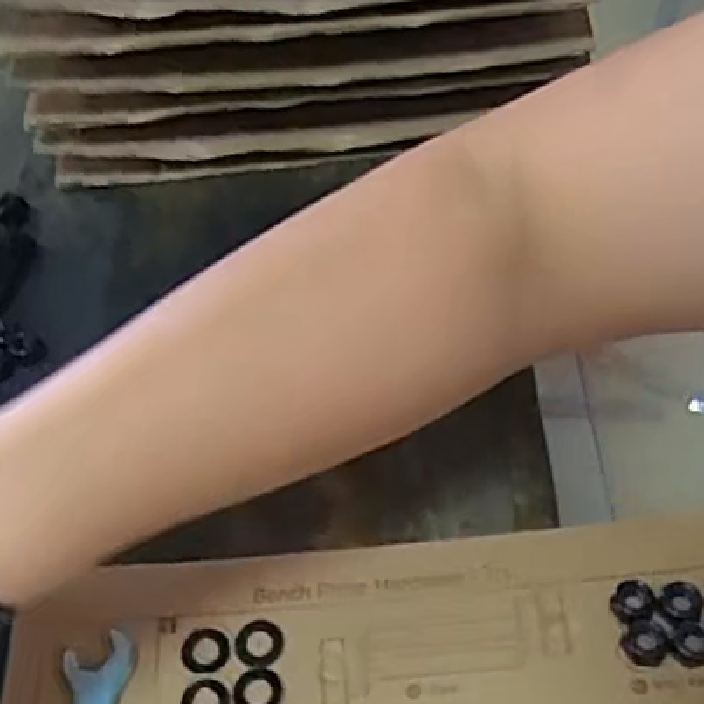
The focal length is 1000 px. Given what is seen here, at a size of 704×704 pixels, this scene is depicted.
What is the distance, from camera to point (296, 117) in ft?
1.775

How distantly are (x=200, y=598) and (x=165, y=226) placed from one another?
0.235 m

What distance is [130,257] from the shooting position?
0.552m

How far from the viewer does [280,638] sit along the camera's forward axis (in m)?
0.388

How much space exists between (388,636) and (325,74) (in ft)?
0.938

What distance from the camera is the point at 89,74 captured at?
1.661 feet

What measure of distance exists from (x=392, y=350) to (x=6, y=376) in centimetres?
25.5

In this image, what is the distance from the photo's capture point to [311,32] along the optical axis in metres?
0.495

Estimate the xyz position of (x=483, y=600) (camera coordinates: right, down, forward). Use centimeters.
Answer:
(5.2, 9.9, 39.1)

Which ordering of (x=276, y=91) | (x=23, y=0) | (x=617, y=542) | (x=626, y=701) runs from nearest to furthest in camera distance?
(x=626, y=701) < (x=617, y=542) < (x=23, y=0) < (x=276, y=91)

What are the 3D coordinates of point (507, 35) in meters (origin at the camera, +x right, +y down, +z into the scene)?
(0.076, -0.154, 0.506)

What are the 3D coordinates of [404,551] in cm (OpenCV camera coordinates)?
(2.1, 8.2, 40.5)

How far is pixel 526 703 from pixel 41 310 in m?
0.309

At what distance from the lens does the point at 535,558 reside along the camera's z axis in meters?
0.398

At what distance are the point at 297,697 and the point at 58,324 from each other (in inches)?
9.49

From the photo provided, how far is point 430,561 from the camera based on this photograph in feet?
1.318

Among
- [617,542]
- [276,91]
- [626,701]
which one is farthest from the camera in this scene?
[276,91]

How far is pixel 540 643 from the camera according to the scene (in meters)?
0.378

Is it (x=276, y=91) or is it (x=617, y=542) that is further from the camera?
(x=276, y=91)

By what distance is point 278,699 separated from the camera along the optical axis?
1.222ft

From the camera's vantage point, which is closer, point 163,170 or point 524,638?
point 524,638

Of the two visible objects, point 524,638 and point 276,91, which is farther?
point 276,91

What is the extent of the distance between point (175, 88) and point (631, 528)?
0.312 metres
